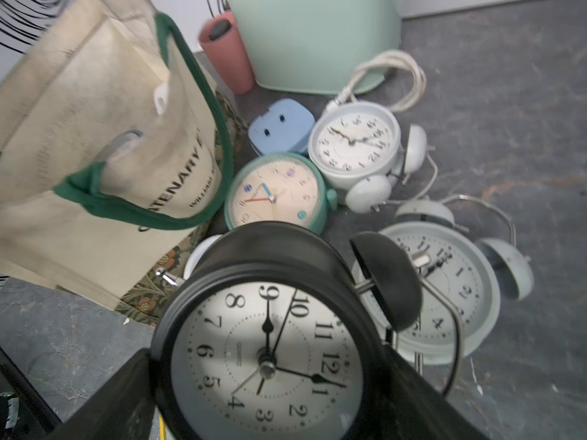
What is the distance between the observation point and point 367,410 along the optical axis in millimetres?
83

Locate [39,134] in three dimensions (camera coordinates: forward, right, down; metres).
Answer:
(0.265, -0.311, -0.098)

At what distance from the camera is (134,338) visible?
319 mm

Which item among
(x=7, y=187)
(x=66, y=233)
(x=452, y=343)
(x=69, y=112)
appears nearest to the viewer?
(x=66, y=233)

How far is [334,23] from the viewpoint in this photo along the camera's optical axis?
30.3 centimetres

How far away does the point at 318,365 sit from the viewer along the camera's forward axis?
0.081 m

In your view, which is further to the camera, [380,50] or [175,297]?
[380,50]

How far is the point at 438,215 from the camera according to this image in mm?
239

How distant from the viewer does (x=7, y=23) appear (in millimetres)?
431

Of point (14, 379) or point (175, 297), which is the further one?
point (14, 379)

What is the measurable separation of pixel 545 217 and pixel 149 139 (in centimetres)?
36.1

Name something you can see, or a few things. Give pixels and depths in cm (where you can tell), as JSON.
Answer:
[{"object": "black alarm clock", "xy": [265, 362]}, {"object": "canvas bag", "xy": [70, 160], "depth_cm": 29.7}]

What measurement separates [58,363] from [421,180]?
0.563 meters

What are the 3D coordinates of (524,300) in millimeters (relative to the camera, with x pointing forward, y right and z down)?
(244, 200, 66)

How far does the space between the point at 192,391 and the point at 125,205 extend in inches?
5.75

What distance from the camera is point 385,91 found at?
384mm

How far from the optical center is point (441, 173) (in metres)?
0.311

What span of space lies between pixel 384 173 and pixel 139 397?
27.6 centimetres
